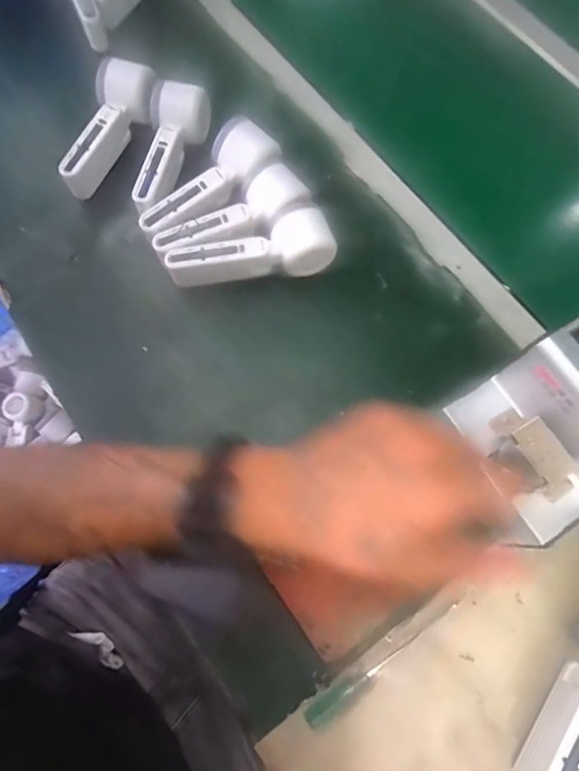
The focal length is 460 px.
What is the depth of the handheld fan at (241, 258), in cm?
45.6
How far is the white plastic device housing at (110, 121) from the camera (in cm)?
49.4
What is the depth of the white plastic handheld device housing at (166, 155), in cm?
48.8
